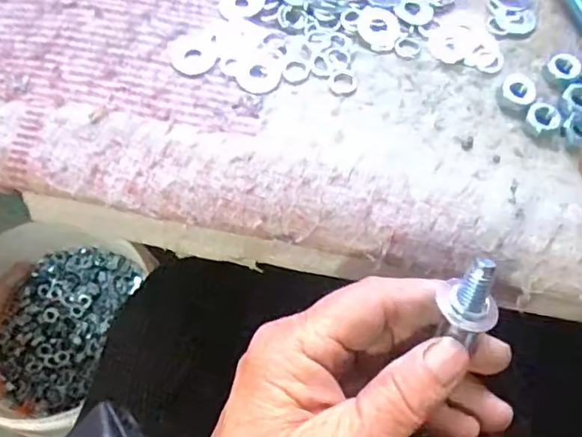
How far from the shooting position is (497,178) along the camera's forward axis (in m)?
0.247

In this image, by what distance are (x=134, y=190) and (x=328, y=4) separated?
14.2 centimetres

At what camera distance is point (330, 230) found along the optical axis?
239 mm

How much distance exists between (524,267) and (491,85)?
95 millimetres

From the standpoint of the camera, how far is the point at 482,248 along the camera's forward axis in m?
0.234

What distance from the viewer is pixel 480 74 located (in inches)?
10.73

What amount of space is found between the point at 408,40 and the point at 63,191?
0.185m

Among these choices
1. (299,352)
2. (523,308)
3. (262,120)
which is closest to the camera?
(299,352)

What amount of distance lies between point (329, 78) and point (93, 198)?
0.127 m

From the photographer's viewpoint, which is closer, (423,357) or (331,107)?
(423,357)

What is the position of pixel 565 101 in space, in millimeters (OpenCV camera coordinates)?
(133, -57, 264)

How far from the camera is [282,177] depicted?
24.1 cm

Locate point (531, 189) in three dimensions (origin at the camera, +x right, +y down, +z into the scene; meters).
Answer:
(0.108, -0.013, 0.245)

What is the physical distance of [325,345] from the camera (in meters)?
0.180

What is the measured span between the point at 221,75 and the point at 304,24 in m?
0.053

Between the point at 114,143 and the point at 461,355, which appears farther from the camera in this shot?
the point at 114,143

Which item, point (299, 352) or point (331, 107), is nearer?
point (299, 352)

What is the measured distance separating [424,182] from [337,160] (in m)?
0.040

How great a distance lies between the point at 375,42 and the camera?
27.9 centimetres

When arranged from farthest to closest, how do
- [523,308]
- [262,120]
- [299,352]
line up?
[262,120] > [523,308] > [299,352]

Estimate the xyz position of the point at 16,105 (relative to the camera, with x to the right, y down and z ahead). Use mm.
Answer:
(-125, -51, 248)

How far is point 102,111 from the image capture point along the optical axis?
0.250 m

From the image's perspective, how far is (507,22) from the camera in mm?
286
